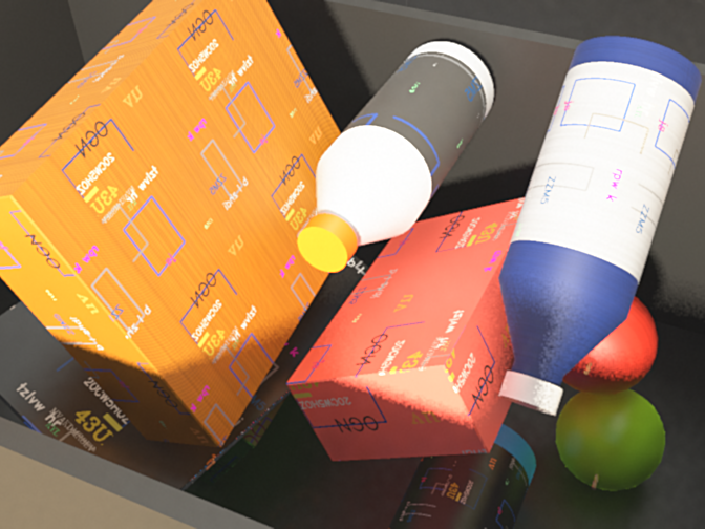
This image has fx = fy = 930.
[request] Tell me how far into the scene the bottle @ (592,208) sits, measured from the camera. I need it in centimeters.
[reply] around 46 centimeters
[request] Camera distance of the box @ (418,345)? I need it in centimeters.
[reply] around 47 centimeters
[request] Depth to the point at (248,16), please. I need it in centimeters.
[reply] around 52 centimeters
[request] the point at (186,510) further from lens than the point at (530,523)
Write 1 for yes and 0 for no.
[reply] 0
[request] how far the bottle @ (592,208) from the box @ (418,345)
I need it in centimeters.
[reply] around 11 centimeters
